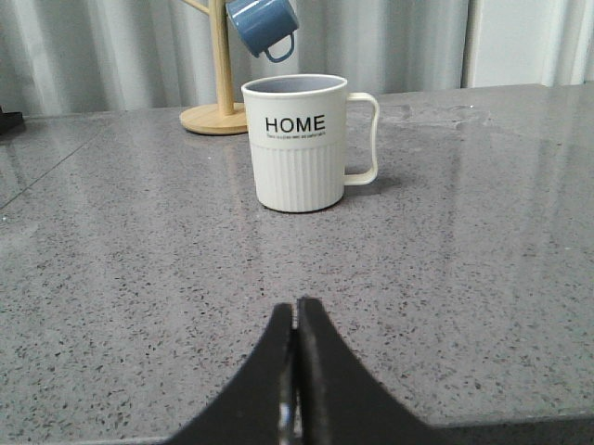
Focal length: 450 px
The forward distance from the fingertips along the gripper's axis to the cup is twenty-three centimetres.
